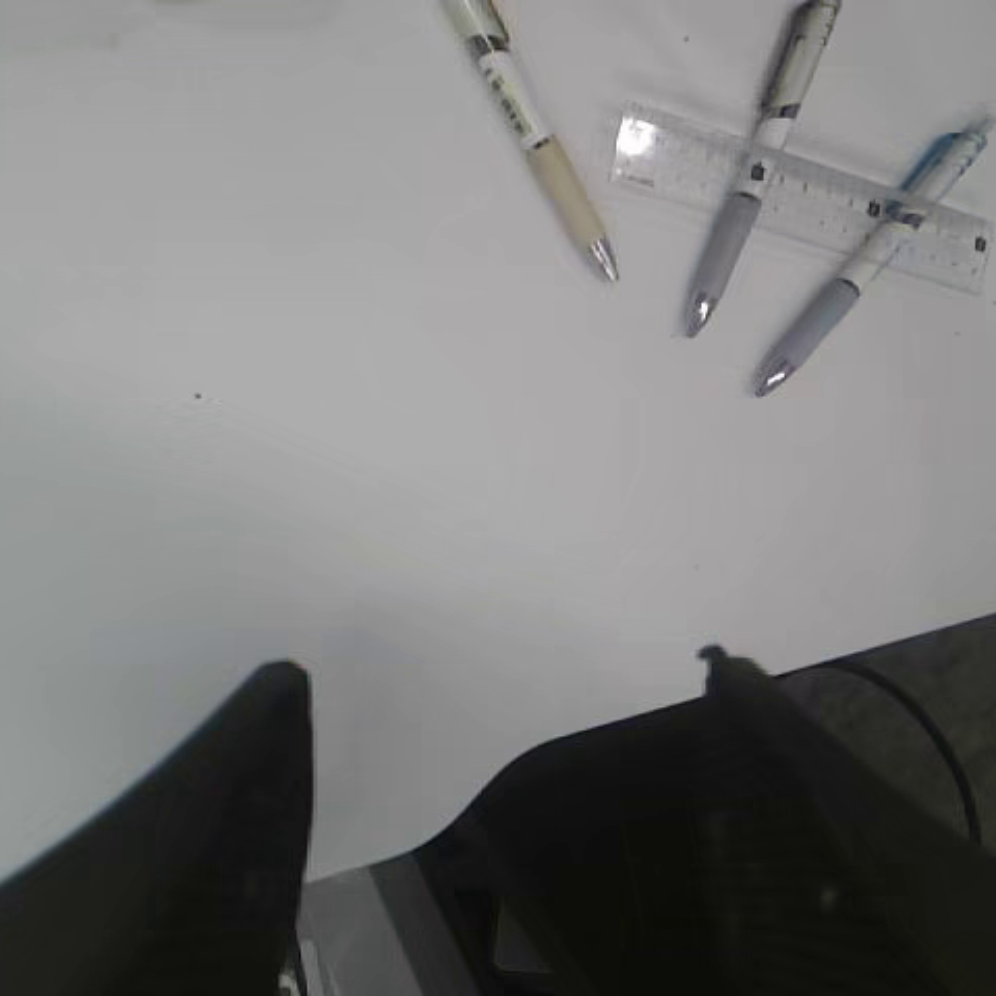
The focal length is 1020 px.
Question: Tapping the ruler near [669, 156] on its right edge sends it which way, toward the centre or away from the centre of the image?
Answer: toward the centre

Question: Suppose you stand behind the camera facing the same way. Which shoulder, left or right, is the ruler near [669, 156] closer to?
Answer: right

